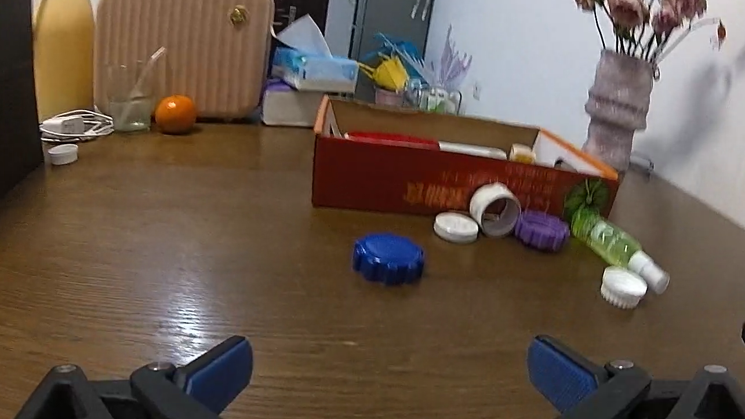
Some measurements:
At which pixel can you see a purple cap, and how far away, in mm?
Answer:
(541, 232), 383 mm
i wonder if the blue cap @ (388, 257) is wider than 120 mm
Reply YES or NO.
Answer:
NO
